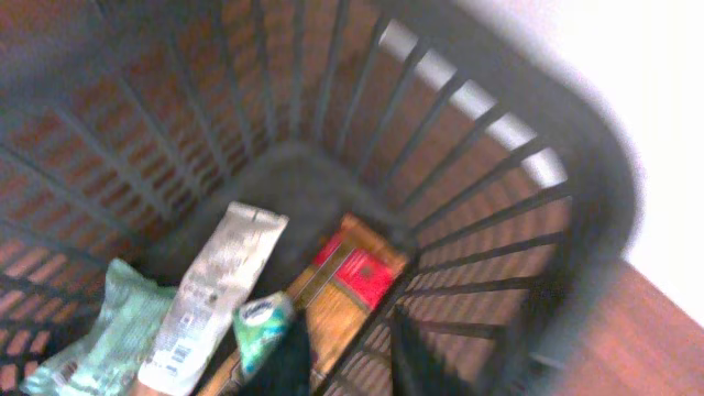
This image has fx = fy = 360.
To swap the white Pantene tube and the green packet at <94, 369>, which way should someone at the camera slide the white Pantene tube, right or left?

left

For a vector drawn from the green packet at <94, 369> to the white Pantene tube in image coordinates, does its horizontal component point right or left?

right

